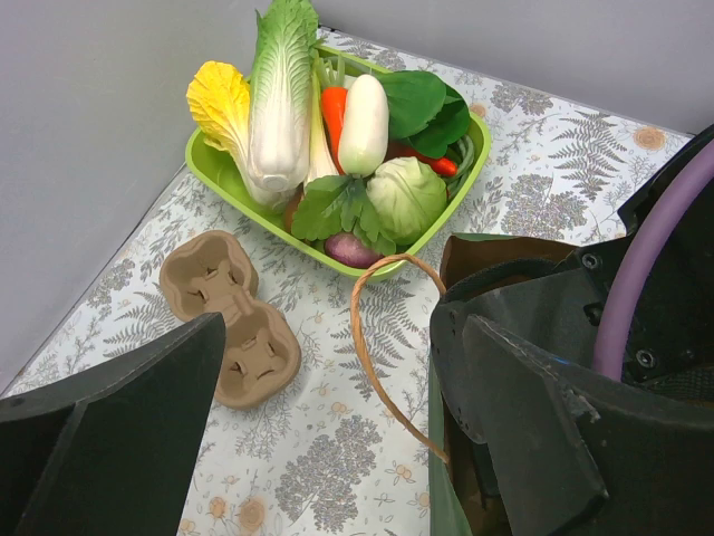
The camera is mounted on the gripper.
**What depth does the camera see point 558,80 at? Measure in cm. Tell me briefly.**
66.5 cm or so.

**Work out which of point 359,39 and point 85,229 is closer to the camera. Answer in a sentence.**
Point 85,229 is the nearer one.

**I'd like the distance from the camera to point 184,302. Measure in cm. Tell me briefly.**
Approximately 51.2 cm.

